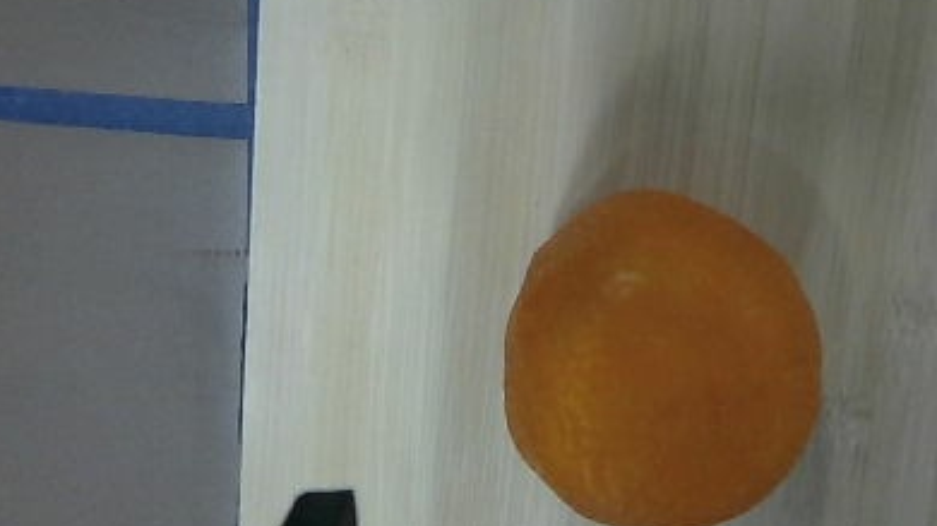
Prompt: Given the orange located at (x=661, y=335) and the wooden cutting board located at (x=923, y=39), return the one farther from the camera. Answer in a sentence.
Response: Of the orange located at (x=661, y=335) and the wooden cutting board located at (x=923, y=39), the more remote from the camera is the wooden cutting board.

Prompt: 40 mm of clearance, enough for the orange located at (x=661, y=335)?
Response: no

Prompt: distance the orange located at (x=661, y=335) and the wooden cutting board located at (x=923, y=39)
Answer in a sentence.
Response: The straight-line distance between the orange located at (x=661, y=335) and the wooden cutting board located at (x=923, y=39) is 0.106 m.

